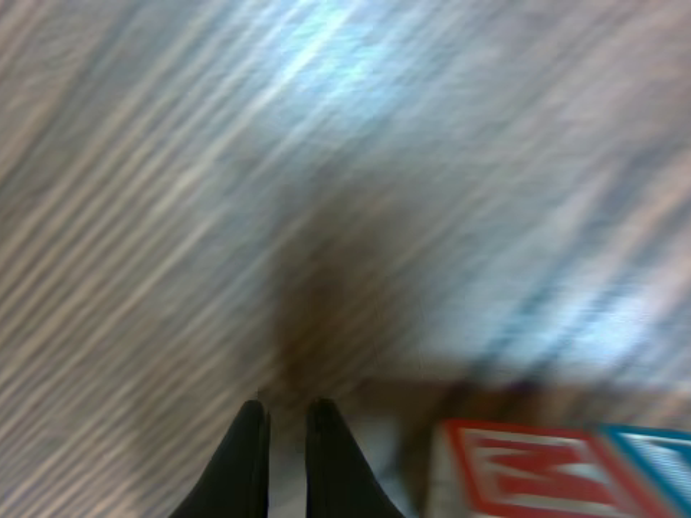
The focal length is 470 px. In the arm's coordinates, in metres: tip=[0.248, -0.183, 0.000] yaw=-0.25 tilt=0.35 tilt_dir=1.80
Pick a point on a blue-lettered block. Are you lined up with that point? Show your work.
Blue-lettered block: pixel (688, 462)
Going straight down, the gripper lands at: (285, 406)
Offset right in the image ≈ 0.077 m
Offset up in the image ≈ -0.002 m
Image right, in the arm's axes = (cos(yaw), sin(yaw)) = (cos(-0.25), sin(-0.25)) = (0.969, -0.247)
Image up, in the arm's axes = (-sin(yaw), cos(yaw)) = (0.247, 0.969)
Move = offset right × image right + offset up × image up = 0.077 × (0.969, -0.247) + (-0.002) × (0.247, 0.969) = (0.074, -0.021) m
Target = tip + move = (0.248, -0.183) + (0.074, -0.021) = (0.322, -0.204) m
Distance to move = √(0.074² + (-0.021)²) = 0.077 m
Lined up (within 0.02 m)? 0.077 ≥ 0.02, so no
